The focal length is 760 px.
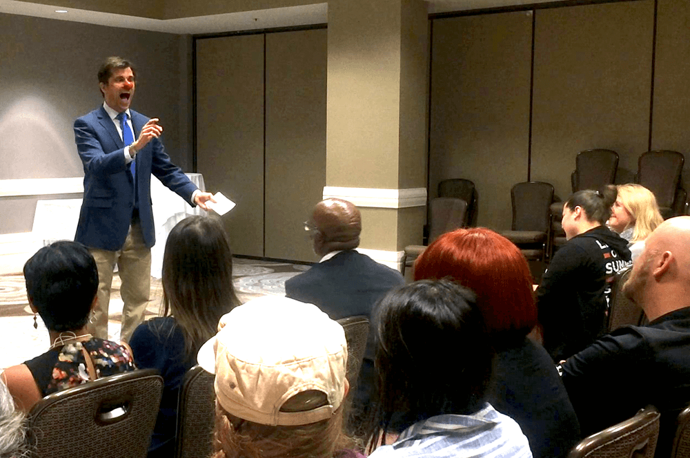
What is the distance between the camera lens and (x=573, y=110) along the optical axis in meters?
7.03

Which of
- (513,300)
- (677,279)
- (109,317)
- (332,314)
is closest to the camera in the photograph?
(513,300)

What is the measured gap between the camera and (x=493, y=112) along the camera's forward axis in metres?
7.45

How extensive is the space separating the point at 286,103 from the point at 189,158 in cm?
160

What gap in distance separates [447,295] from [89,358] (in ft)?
3.38

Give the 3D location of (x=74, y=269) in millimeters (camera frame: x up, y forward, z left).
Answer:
(-107, 2053, 726)

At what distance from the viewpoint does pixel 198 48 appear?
9.31 metres

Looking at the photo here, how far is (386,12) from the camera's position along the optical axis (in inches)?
257

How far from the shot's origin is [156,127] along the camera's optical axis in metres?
3.58

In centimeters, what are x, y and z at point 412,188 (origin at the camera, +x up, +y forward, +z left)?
(36, 682, -61)

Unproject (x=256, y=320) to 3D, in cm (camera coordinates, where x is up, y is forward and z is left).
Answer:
(-13, 107, 12)

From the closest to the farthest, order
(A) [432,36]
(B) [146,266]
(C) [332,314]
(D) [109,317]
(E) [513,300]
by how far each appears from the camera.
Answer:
(E) [513,300] → (C) [332,314] → (B) [146,266] → (D) [109,317] → (A) [432,36]

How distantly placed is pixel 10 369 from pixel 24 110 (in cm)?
683

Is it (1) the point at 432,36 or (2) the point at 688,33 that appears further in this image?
(1) the point at 432,36

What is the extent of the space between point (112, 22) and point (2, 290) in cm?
322

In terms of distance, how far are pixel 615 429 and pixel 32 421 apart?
1.11m

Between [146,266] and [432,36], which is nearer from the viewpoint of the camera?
[146,266]

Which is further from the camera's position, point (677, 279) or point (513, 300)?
point (677, 279)

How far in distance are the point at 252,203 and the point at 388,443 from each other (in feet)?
25.6

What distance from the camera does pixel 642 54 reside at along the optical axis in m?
6.67

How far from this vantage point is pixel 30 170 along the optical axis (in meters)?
8.02

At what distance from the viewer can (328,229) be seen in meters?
2.95

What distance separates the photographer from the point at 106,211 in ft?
12.3
